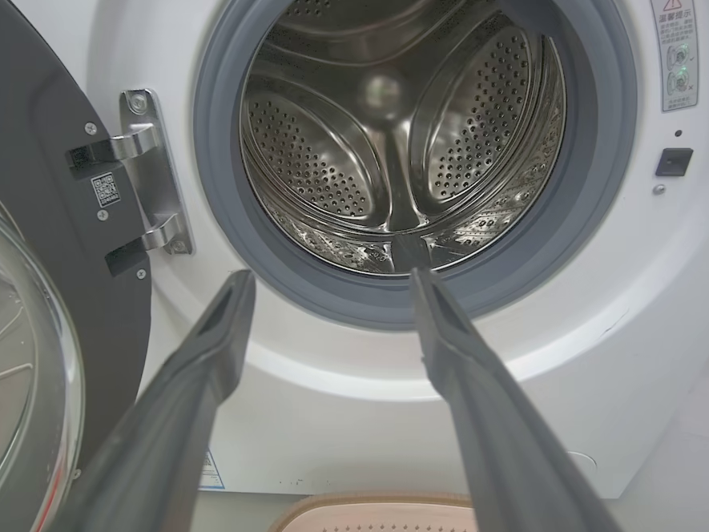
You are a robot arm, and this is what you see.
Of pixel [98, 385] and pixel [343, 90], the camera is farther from pixel [343, 90].
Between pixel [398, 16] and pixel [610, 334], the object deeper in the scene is pixel [398, 16].
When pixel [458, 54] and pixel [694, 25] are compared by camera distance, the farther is pixel [458, 54].
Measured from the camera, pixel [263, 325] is 16.3 inches away.
